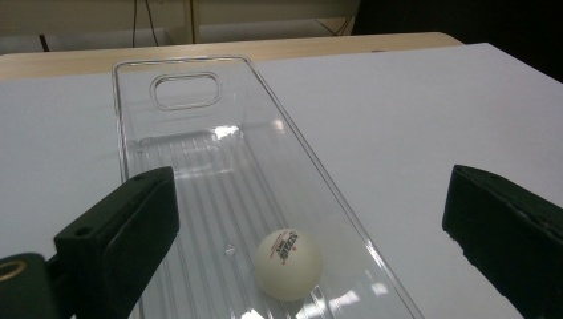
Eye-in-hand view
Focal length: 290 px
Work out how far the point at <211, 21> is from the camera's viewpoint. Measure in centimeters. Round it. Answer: 139 centimeters
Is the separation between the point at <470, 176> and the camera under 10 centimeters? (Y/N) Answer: Y
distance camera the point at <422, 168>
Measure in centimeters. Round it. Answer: 29 centimeters
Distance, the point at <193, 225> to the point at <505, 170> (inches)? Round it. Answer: 13 inches
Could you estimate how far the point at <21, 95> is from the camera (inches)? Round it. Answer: 11 inches
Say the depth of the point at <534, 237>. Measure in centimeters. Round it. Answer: 6 centimeters
